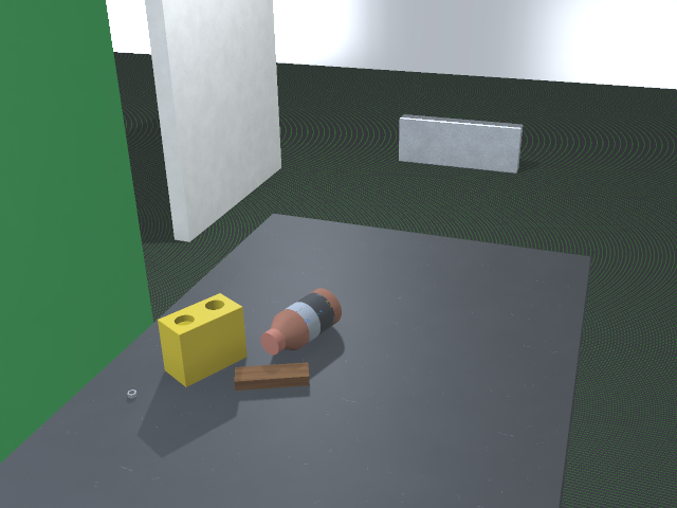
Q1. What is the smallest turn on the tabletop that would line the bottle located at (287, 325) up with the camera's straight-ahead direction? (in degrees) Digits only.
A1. 38

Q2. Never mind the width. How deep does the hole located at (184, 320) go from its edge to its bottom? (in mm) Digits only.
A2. 9

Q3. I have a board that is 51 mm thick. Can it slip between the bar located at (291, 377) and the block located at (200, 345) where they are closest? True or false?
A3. false

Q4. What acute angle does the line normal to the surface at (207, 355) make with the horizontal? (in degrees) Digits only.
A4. 0

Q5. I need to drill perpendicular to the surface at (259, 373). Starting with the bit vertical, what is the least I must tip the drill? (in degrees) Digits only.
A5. 0

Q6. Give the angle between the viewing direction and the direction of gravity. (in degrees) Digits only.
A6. 63

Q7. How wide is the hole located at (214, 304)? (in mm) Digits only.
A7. 24

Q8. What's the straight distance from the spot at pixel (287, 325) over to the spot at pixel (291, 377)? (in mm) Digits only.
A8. 72

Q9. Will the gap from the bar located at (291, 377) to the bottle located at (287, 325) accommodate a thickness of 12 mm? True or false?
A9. true

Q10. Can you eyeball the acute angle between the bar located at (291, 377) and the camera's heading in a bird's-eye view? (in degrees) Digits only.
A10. 85

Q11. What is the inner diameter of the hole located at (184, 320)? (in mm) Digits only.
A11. 24

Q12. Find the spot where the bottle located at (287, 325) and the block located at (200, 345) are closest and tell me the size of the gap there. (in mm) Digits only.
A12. 19

